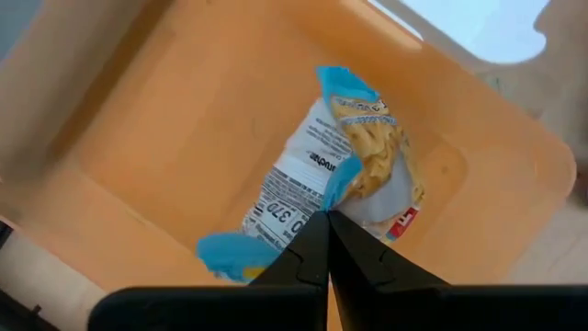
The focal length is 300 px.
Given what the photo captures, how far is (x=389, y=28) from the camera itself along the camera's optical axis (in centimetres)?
14.8

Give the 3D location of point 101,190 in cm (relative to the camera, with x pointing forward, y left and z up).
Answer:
(20.6, 13.6, -1.6)

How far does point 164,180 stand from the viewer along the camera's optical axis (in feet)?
0.675

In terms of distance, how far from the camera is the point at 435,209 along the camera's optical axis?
0.670ft

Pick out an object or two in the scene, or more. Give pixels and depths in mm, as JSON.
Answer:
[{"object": "snack bag", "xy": [342, 175], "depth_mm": 100}, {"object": "orange bin", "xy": [175, 138], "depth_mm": 204}]

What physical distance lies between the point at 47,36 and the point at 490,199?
10.94 inches

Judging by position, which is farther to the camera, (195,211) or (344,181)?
(195,211)

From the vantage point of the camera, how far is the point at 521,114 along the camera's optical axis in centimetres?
20.1

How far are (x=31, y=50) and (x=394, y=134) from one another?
0.175m

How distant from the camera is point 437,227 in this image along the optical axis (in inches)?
8.06

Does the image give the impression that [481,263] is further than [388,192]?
Yes

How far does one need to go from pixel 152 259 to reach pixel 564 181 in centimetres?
29.0

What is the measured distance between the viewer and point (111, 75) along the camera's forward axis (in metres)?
0.196

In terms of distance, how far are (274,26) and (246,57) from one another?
0.092ft

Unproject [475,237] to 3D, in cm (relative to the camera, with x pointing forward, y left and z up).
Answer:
(20.5, -12.4, -4.8)

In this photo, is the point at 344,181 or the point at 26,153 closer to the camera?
the point at 344,181

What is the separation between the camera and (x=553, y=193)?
203mm

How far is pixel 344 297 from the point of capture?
0.082 meters
